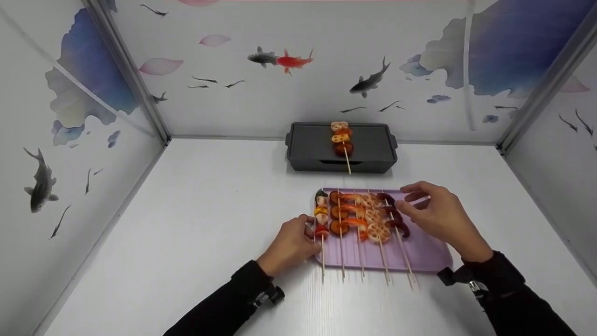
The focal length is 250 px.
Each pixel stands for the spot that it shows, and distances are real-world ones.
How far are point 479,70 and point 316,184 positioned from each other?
55.6cm

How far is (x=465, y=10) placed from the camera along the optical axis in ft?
1.970

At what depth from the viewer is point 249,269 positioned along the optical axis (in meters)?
0.477

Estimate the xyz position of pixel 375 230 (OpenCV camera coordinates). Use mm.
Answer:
(194, 151, 593)

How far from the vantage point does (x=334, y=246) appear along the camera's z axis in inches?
23.06

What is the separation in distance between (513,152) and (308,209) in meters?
0.724

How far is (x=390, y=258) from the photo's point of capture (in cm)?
56.1

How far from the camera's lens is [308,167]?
0.726 m

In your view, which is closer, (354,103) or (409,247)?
(409,247)

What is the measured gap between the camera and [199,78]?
785 millimetres

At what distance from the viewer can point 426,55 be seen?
0.679 m

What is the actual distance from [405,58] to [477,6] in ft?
0.592

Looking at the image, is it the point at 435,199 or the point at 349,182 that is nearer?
the point at 435,199

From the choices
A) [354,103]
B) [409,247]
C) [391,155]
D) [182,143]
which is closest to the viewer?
[409,247]

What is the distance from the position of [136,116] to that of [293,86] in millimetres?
523

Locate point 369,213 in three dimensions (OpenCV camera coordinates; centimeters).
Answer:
(19.0, 11.6, 62.4)

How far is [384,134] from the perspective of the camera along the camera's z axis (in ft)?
2.537

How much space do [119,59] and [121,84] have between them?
69 millimetres

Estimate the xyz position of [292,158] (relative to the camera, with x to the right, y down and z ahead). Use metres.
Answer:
(-0.003, -0.026, 0.711)

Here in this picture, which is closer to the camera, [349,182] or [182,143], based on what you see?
[349,182]

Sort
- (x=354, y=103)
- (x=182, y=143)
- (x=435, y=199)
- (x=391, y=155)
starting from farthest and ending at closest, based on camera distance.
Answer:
1. (x=182, y=143)
2. (x=354, y=103)
3. (x=391, y=155)
4. (x=435, y=199)

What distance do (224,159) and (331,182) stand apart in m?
0.357

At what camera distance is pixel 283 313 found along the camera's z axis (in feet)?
1.596
